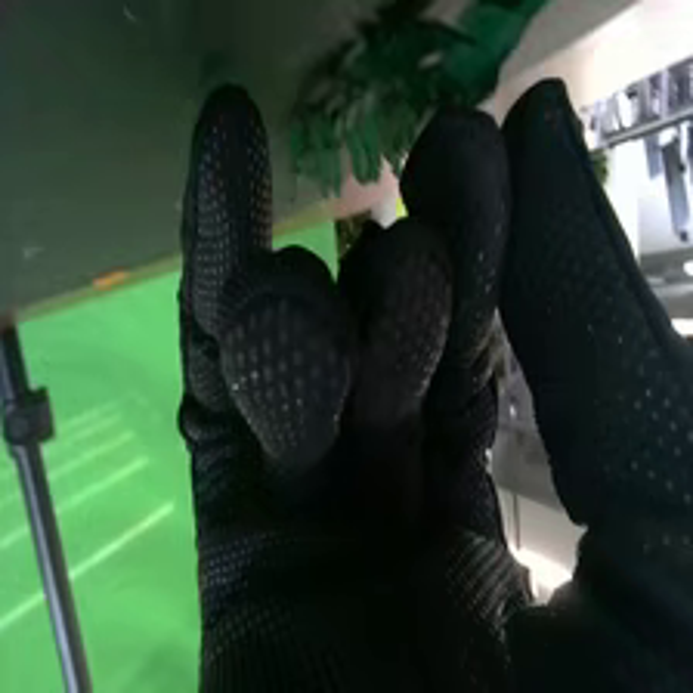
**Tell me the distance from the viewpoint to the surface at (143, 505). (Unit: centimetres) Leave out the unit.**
111.2

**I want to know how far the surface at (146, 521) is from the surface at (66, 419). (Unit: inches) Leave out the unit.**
11.2

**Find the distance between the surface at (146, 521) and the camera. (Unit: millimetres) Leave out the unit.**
1118

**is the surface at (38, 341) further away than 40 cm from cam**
yes

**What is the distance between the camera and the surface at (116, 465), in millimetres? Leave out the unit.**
1061

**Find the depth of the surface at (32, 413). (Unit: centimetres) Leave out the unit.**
34.4

